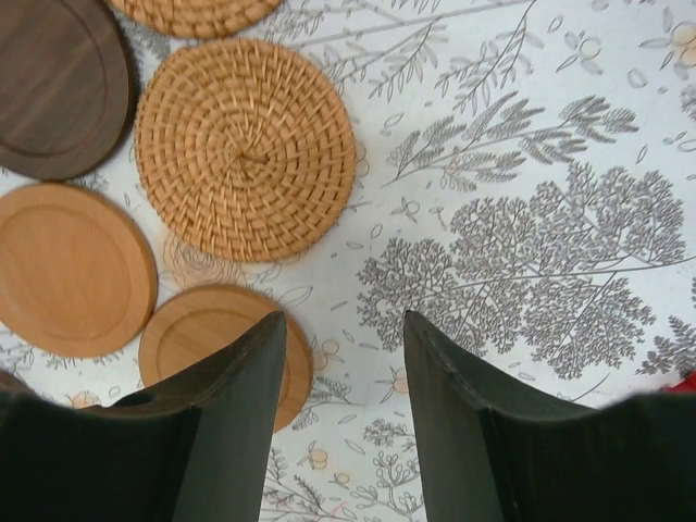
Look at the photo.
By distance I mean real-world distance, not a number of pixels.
range the point at column 550, row 257 to the point at column 322, row 418: 143 mm
depth to the point at column 322, row 418: 232 mm
distance camera to the point at column 280, row 404: 223 mm
